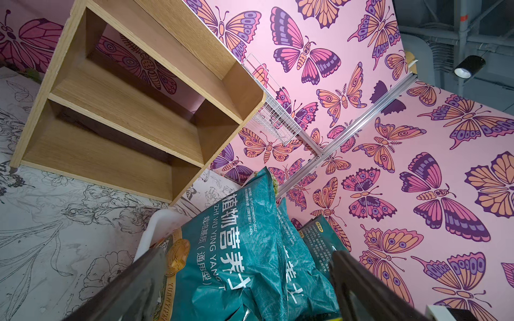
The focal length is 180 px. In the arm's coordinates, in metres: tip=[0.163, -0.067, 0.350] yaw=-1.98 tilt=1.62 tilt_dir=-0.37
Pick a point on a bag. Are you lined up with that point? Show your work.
Bag: pixel (225, 253)
Spot straight below the gripper: below the image
Error right in the image ≈ 0.065 m
Error up in the image ≈ 0.113 m
Image right, in the arm's axes = (cos(yaw), sin(yaw)) = (cos(-1.98), sin(-1.98)) = (-0.398, -0.917)
Image up, in the arm's axes = (-sin(yaw), cos(yaw)) = (0.917, -0.398)
Move = error right · image right + error up · image up = 0.065 · (-0.398, -0.917) + 0.113 · (0.917, -0.398) = (0.078, -0.105) m
Target = tip + move = (0.163, -0.067) + (0.078, -0.105) = (0.241, -0.172) m
Length of the move = √(0.078² + (-0.105)²) = 0.131 m
Lined up (within 0.02 m)? 0.131 ≥ 0.02, so no
